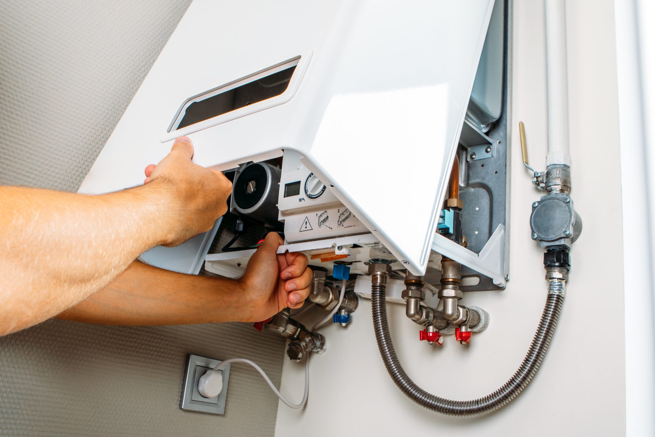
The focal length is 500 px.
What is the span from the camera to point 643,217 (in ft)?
2.78

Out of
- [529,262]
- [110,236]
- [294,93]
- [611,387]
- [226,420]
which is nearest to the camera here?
[110,236]

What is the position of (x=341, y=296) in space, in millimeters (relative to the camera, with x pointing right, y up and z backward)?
(28, -163, -1058)

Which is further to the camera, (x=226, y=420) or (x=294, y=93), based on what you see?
(x=226, y=420)

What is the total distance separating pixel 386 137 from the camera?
0.67 m

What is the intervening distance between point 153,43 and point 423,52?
673 millimetres

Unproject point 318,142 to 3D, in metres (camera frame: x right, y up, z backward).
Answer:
(-0.01, 0.09, -0.57)

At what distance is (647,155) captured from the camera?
87 cm

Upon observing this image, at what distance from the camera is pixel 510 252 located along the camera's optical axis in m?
0.95

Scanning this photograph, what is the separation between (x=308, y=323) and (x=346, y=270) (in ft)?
1.10

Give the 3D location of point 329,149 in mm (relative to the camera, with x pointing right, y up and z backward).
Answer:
(2, 80, -585)

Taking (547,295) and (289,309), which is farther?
(289,309)

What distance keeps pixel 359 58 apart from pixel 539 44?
585mm

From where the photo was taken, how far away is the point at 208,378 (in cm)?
107

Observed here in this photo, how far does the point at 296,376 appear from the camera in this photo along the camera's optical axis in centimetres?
122

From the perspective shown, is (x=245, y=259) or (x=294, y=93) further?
(x=245, y=259)

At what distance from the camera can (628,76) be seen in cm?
93

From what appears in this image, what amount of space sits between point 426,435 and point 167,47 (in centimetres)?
91

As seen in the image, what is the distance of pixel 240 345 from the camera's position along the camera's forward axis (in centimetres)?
117

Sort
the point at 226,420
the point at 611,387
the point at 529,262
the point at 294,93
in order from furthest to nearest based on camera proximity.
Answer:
the point at 226,420 → the point at 529,262 → the point at 611,387 → the point at 294,93

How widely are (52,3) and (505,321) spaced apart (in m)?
1.06

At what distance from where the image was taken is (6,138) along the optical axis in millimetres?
886

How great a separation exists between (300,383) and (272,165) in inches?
21.9
